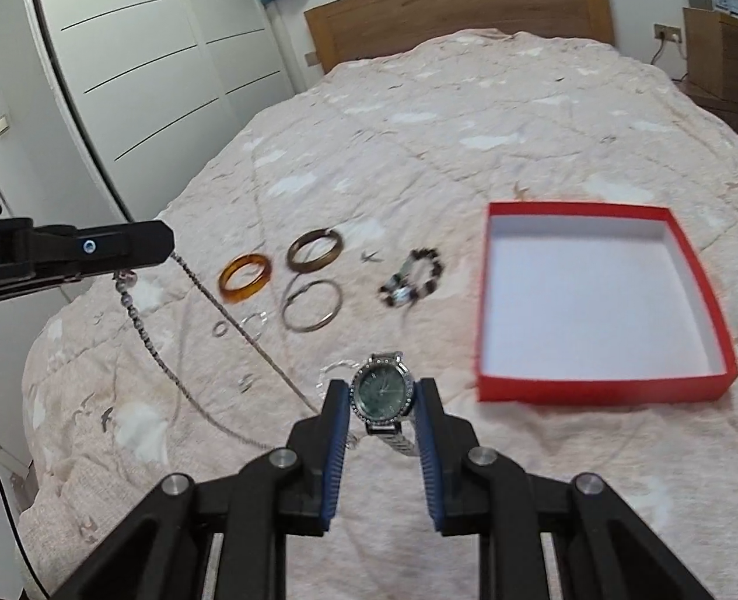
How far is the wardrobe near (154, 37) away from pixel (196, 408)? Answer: about 59.7 inches
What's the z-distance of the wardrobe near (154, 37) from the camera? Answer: about 38.2 inches
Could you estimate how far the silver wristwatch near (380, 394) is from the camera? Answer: about 4.5 inches
